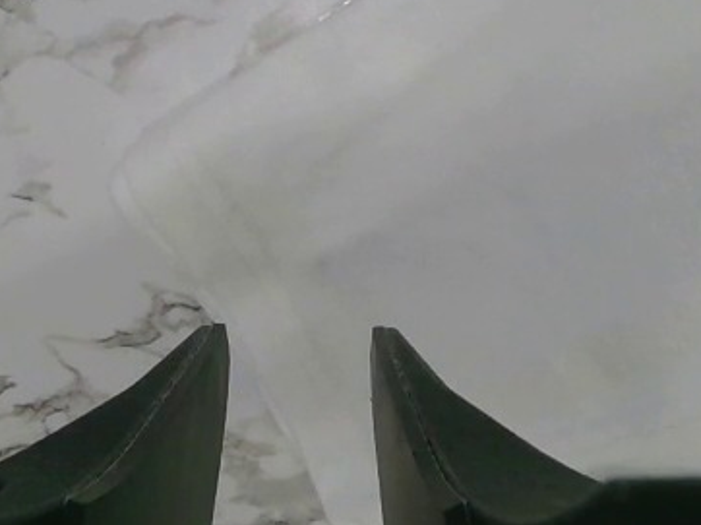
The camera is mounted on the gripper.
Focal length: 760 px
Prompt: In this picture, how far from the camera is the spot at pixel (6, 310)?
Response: Maybe 236 mm.

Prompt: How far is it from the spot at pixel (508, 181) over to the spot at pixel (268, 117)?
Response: roughly 62 mm

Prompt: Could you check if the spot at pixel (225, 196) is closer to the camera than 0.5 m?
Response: yep

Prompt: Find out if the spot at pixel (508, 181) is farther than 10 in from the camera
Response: nope

